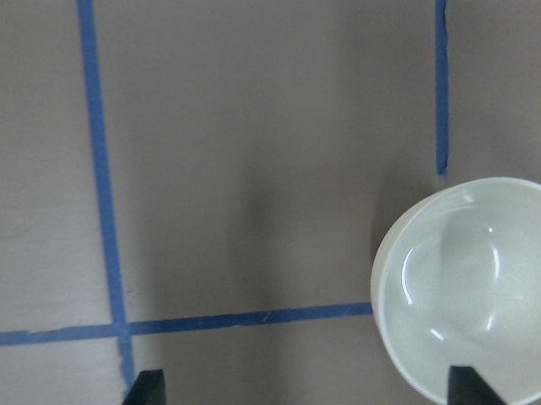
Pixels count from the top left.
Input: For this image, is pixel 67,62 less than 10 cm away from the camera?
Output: No
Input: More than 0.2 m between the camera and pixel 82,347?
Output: Yes
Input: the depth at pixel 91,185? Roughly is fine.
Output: 34 cm
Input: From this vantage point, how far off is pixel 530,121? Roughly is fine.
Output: 37 cm
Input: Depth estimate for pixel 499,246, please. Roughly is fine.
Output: 38 cm
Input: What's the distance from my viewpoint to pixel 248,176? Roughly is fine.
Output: 35 cm
